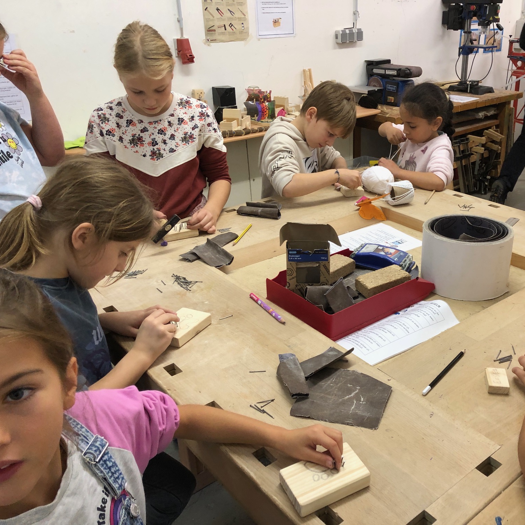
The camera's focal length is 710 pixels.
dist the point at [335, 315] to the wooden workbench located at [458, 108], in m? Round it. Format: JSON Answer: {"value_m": 2.6}
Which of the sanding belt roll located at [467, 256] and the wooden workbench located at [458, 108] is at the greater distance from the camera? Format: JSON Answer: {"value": "wooden workbench"}
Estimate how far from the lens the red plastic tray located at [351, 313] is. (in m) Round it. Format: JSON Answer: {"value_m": 1.5}
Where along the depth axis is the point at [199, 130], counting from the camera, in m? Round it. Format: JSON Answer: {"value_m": 2.1}
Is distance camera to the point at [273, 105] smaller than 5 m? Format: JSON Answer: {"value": true}
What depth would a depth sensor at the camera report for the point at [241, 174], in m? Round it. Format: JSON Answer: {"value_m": 3.4}
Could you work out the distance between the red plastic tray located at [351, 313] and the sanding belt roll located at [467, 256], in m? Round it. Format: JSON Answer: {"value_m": 0.3}
